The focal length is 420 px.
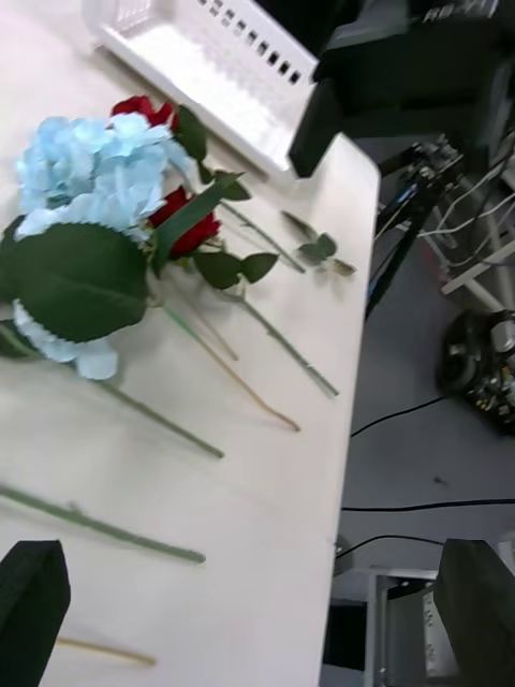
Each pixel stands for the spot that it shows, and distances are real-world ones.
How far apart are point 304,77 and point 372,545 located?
4.643 feet

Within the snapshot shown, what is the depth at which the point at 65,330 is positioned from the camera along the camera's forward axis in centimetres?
29.6

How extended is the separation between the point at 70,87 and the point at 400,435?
5.613ft

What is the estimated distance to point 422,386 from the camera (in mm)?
2072

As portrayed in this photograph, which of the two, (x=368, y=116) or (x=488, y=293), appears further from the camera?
(x=488, y=293)

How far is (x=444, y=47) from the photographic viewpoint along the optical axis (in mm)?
220

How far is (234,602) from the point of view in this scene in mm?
335

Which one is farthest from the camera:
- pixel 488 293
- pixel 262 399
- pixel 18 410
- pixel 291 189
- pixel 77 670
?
pixel 488 293

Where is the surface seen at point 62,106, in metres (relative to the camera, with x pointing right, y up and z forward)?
(-0.228, 0.282, 0.495)

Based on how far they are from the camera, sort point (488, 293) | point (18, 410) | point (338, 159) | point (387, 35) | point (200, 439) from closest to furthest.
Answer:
point (387, 35)
point (18, 410)
point (200, 439)
point (338, 159)
point (488, 293)

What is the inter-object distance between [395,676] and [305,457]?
13.36 inches

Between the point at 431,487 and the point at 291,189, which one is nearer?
the point at 291,189

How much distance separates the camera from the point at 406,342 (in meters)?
2.184

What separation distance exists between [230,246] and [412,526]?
1.494 meters

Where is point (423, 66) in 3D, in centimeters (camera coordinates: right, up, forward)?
(9.4, 15.5, 23.2)

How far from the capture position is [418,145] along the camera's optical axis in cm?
121.5

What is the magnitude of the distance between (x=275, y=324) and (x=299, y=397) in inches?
3.82

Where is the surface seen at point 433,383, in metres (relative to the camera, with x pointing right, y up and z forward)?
(0.914, -0.205, 2.145)

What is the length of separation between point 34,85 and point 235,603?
0.584 metres

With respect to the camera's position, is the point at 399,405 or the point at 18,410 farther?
the point at 399,405

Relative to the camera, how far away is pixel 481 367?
2.070 m

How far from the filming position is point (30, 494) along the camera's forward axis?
292 mm

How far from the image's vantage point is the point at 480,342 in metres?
2.197
